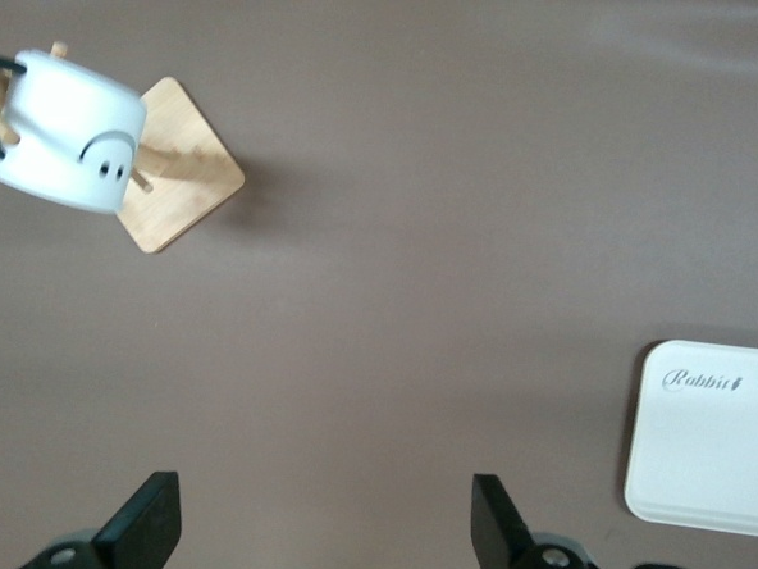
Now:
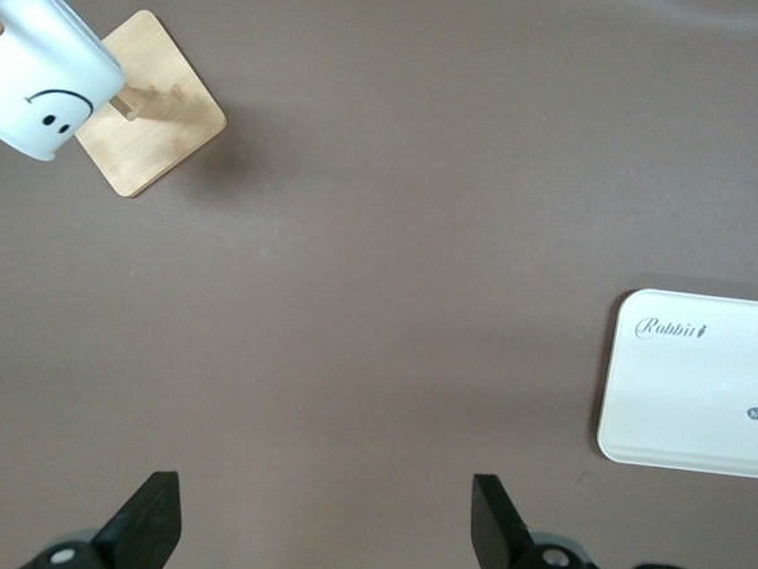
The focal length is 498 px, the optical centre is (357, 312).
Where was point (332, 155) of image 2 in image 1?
[347, 209]
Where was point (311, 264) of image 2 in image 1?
[327, 316]
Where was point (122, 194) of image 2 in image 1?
[146, 250]
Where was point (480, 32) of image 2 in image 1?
[494, 85]
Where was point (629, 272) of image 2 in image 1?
[654, 322]
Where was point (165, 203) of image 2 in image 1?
[187, 257]
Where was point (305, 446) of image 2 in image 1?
[322, 497]
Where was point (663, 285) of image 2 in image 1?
[692, 335]
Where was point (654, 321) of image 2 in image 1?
[684, 372]
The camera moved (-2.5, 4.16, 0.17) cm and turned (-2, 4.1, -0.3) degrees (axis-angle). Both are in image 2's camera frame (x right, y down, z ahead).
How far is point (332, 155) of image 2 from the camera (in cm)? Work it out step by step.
Match in image 1: (347, 209)
Lens distortion: small
Without the rotation = (347, 209) rotated by (2, -4.1, 0.3) degrees = (312, 190)
Parallax in y = 190 − 155 = 35 px
Pixels from centre = 190 − 312 = -122 px
Depth = (focal length × move down − pixels from centre × move ahead) / parallax = (498 × 4.16 − (-122) × 0.17) / 35 = (2071.68 − (-20.74)) / 35 = 2092.42 / 35 = 59.8 cm
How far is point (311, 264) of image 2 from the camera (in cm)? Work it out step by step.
Match in image 1: (327, 316)
Lens distortion: small
Without the rotation = (327, 316) rotated by (2, -4.1, 0.3) degrees = (291, 298)
Parallax in y = 298 − 264 = 34 px
Pixels from centre = 298 − 312 = -14 px
Depth = (focal length × move down − pixels from centre × move ahead) / parallax = (498 × 4.16 − (-14) × 0.17) / 34 = (2071.68 − (-2.38)) / 34 = 2074.06 / 34 = 61.0 cm
